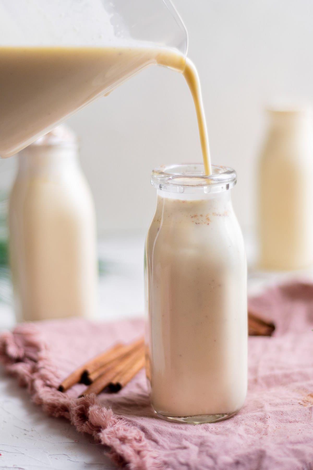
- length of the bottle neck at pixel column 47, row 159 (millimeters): 42
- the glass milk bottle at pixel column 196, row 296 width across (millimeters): 53
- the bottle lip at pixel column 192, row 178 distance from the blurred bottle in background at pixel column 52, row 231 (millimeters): 190
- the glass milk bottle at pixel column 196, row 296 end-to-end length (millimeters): 137
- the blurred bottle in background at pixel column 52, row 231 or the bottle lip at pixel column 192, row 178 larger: blurred bottle in background
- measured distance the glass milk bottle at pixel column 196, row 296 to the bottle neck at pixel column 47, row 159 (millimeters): 214
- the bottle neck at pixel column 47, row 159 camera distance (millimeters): 651
